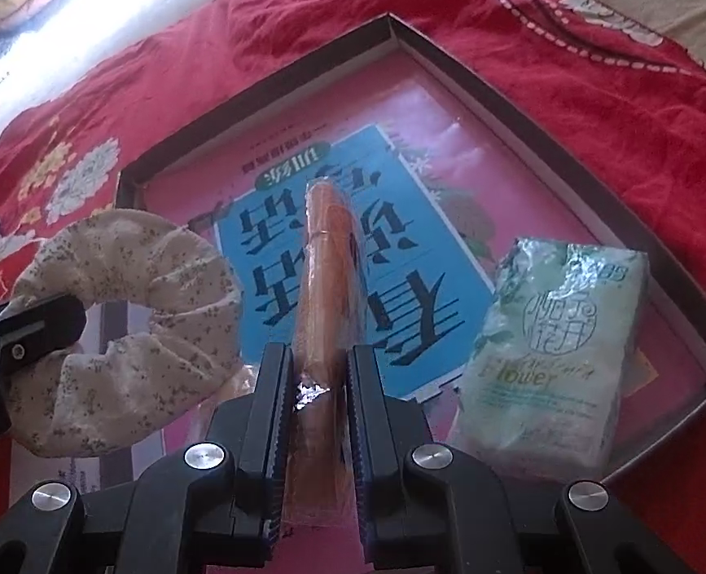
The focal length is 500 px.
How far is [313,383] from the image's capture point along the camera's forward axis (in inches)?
4.66

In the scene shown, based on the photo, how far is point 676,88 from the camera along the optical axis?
0.669 feet

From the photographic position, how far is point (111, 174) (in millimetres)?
411

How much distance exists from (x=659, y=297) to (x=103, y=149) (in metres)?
0.50

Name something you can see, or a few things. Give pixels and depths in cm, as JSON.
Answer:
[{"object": "green tissue pack", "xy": [558, 355], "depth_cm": 14.2}, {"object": "tray", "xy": [578, 176], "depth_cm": 18.4}]

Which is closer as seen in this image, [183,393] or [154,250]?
[183,393]

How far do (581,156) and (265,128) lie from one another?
21.2cm

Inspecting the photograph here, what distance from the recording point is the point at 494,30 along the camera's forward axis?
294 mm

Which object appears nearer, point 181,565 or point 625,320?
point 181,565

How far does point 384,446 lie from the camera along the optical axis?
0.277ft

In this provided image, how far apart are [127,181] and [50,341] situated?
21.1cm

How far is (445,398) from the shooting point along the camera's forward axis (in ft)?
0.60

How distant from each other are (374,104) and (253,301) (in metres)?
0.15

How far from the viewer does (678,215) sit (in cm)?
17.1

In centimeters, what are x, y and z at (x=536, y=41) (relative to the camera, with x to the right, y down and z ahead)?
(11.6, -14.7, 27.0)

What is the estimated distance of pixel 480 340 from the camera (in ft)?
0.54

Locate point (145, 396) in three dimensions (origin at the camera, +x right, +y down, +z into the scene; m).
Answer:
(-0.069, 0.039, 0.158)

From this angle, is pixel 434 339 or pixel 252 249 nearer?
pixel 434 339
